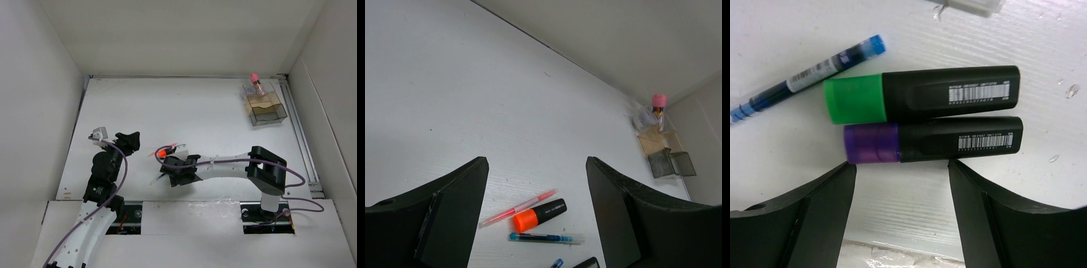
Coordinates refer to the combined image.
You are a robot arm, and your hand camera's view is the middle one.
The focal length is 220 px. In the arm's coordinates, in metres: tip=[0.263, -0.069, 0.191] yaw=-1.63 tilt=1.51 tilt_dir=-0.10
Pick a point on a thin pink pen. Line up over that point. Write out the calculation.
Thin pink pen: at (518, 208)
Spot straight below the gripper: (456, 219)
Gap right in the image ≈ 0.087 m
Gap up in the image ≈ 0.028 m
Image right, in the arm's axes = (cos(yaw), sin(yaw)) = (cos(-1.63), sin(-1.63)) = (-0.059, -0.998)
Image up, in the arm's axes = (-sin(yaw), cos(yaw)) = (0.998, -0.059)
Move = gap right * image right + gap up * image up = 0.087 * (-0.059, -0.998) + 0.028 * (0.998, -0.059) = (0.023, -0.088) m
Goal = tip + move = (0.263, -0.069) + (0.023, -0.088) = (0.286, -0.157) m
Distance to move = sqrt(0.023^2 + (-0.088)^2) = 0.091 m
Lined up before the move (within 0.02 m)? 0.091 >= 0.02, so no
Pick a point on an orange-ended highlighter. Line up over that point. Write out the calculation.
Orange-ended highlighter: at (538, 214)
Spot straight below the gripper: (456, 219)
Gap right in the image ≈ 0.115 m
Gap up in the image ≈ 0.021 m
Image right, in the arm's axes = (cos(yaw), sin(yaw)) = (cos(-1.63), sin(-1.63)) = (-0.059, -0.998)
Image up, in the arm's axes = (-sin(yaw), cos(yaw)) = (0.998, -0.059)
Move = gap right * image right + gap up * image up = 0.115 * (-0.059, -0.998) + 0.021 * (0.998, -0.059) = (0.014, -0.116) m
Goal = tip + move = (0.263, -0.069) + (0.014, -0.116) = (0.277, -0.185) m
Distance to move = sqrt(0.014^2 + (-0.116)^2) = 0.117 m
Lined up before the move (within 0.02 m)? 0.117 >= 0.02, so no
